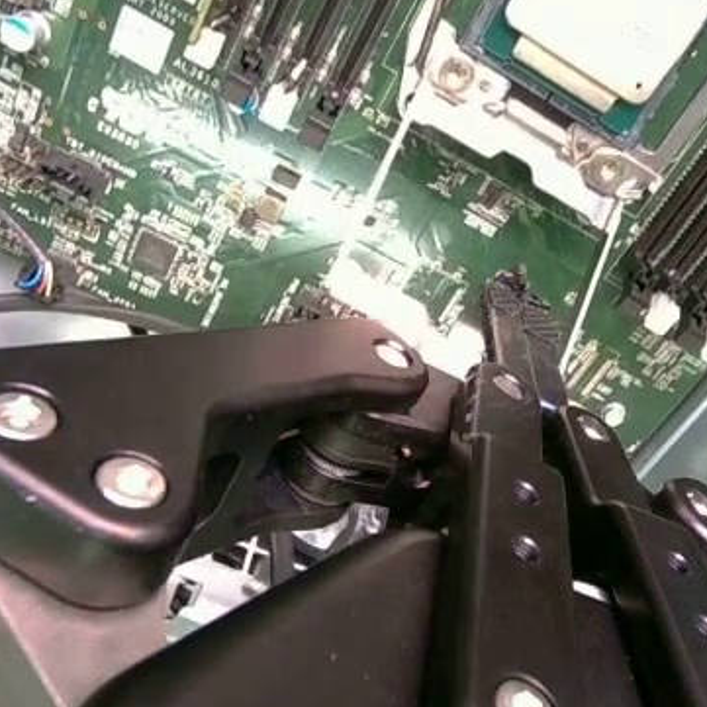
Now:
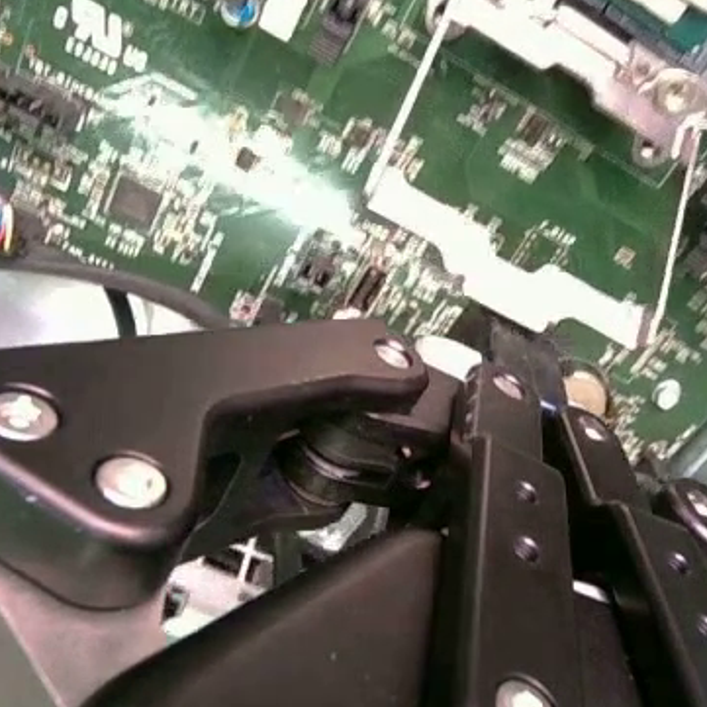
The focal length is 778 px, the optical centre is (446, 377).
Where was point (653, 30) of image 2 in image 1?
[589, 115]
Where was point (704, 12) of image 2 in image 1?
[630, 103]
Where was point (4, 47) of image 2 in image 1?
[46, 128]
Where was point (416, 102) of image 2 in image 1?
[389, 174]
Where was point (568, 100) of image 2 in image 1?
[518, 174]
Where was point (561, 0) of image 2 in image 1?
[510, 93]
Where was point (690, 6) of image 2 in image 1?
[619, 98]
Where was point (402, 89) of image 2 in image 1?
[377, 162]
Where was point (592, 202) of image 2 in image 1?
[543, 253]
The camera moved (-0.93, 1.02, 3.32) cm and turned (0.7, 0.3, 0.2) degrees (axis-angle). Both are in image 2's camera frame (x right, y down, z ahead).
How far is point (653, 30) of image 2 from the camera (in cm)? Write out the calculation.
Same point in image 1: (589, 115)
Lens distortion: small
Corrected for the turn = (589, 115) rotated by (-0.7, -0.3, -0.2) degrees = (583, 125)
Disparity in y = 125 - 30 = 95 px
Pixels from centre = 125 - 377 = -252 px
Depth = (focal length * move down - pixels from centre * move ahead) / disparity = (778 * 1.02 - (-252) * 3.32) / 95 = (793.56 - (-836.64)) / 95 = 1630.2 / 95 = 17.2 cm
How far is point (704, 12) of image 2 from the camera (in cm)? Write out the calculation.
Same point in image 1: (630, 103)
Lens distortion: small
Corrected for the turn = (630, 103) rotated by (-0.7, -0.3, -0.2) degrees = (624, 113)
Disparity in y = 113 - 12 = 101 px
Pixels from centre = 113 - 377 = -264 px
Depth = (focal length * move down - pixels from centre * move ahead) / disparity = (778 * 1.02 - (-264) * 3.32) / 101 = (793.56 - (-876.48)) / 101 = 1670.04 / 101 = 16.5 cm
